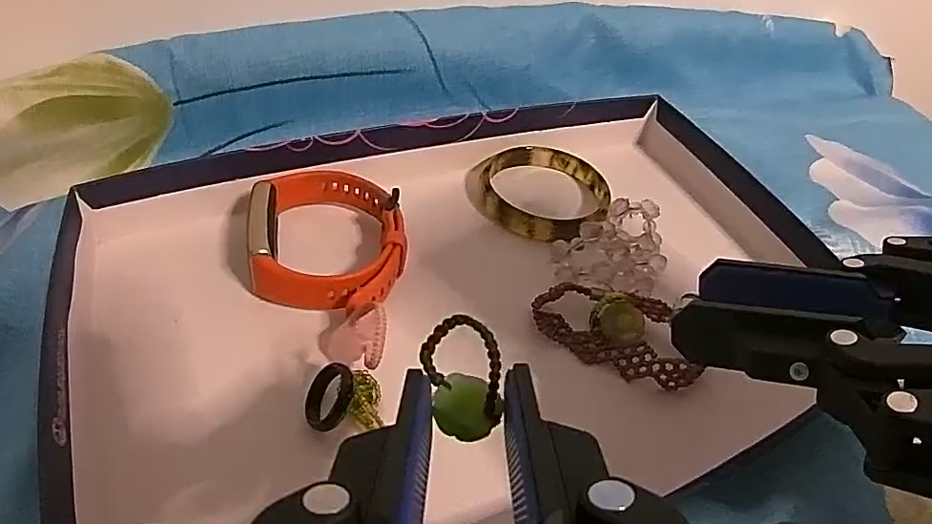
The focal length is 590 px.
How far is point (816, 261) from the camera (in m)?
0.228
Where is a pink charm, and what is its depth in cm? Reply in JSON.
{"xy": [354, 342], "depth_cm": 19.1}
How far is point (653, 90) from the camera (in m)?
0.396
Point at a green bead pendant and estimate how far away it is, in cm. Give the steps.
Position in the image: (460, 397)
Endpoints: (462, 441), (468, 375)
Apparent size = √((468 − 462)² + (441 − 375)²) = 66 px
Real size ≈ 1.5 cm
Depth = focal length × real size ÷ apparent size = 590 × 1.5 ÷ 66 = 13.4 cm
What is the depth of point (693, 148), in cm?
29.0
